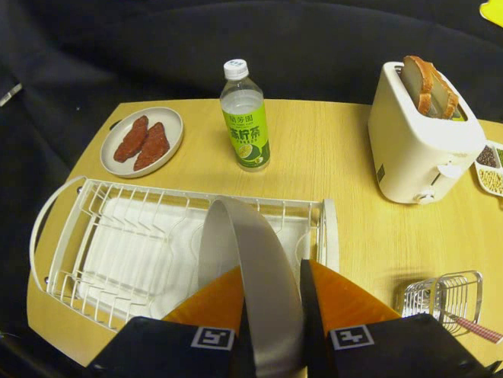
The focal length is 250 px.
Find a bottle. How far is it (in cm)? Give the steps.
Position in the image: (245, 118)
Endpoints: (224, 118), (264, 111)
Apparent size = sqrt((264 - 224)^2 + (118 - 111)^2) = 41 px
Actual size: about 5.6 cm
Depth = focal length * actual size / apparent size = 250 * 5.6 / 41 = 34.1 cm
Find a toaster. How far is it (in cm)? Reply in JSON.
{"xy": [420, 141], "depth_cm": 26.4}
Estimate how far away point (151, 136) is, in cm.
46.1
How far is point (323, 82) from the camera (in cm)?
56.3
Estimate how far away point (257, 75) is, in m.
0.55
